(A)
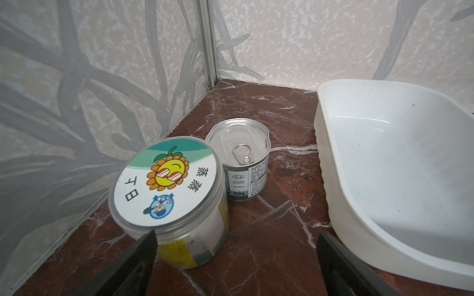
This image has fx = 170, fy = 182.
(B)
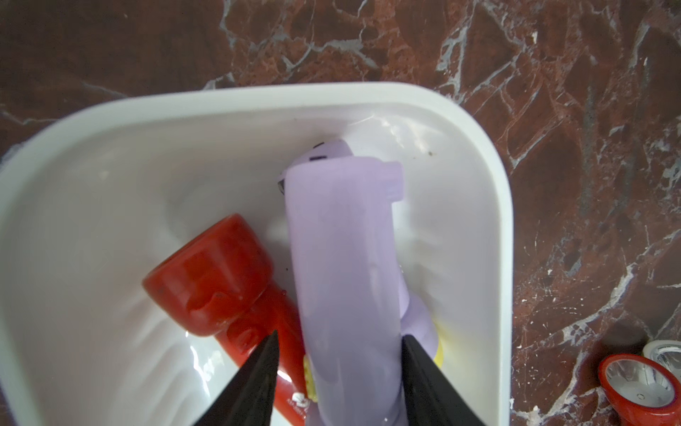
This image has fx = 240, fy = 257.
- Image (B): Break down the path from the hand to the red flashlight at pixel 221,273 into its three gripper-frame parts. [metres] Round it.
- left 0.05 m; up 0.02 m; forward 0.01 m
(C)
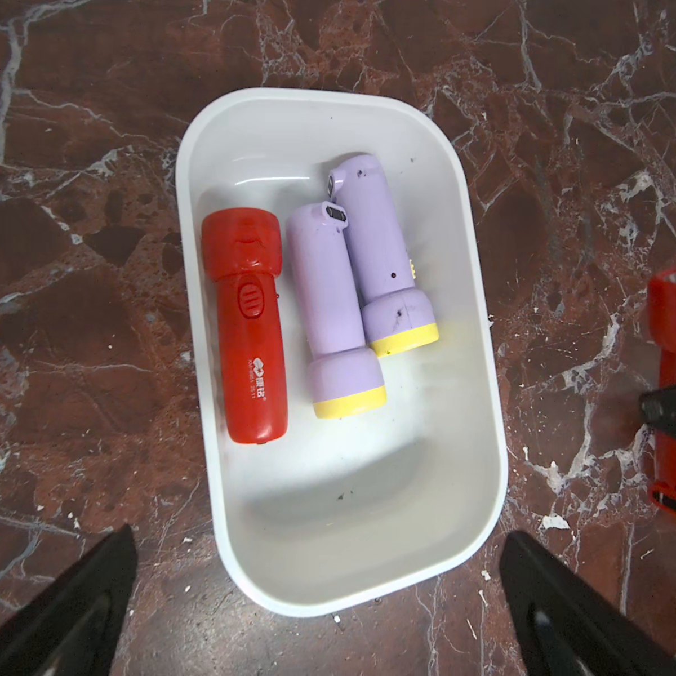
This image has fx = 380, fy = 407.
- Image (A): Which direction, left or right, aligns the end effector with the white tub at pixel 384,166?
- right
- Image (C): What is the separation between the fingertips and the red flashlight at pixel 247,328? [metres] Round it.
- 0.13 m
